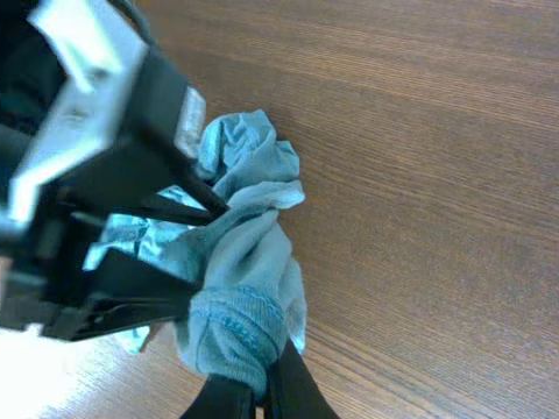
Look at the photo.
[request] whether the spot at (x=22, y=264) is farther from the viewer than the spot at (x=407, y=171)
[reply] no
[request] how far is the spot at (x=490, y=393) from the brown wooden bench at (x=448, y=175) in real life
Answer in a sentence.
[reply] In the real scene, the brown wooden bench at (x=448, y=175) and the spot at (x=490, y=393) are separated by 19.0 centimeters, point to point.
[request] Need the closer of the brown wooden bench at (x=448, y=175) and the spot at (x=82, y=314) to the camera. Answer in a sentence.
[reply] In the depth comparison of the brown wooden bench at (x=448, y=175) and the spot at (x=82, y=314), the closer one is the spot at (x=82, y=314).
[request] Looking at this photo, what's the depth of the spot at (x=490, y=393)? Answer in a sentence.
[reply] From where the picture was taken, the spot at (x=490, y=393) is about 32.2 centimeters away.
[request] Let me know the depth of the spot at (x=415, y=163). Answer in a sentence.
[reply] In camera coordinates, the spot at (x=415, y=163) has a depth of 37.0 centimeters.
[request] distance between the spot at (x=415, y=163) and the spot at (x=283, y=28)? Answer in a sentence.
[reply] The straight-line distance between the spot at (x=415, y=163) and the spot at (x=283, y=28) is 21.3 centimeters.
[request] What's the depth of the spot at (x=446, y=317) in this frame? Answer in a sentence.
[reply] The image puts the spot at (x=446, y=317) at a depth of 34.0 centimeters.
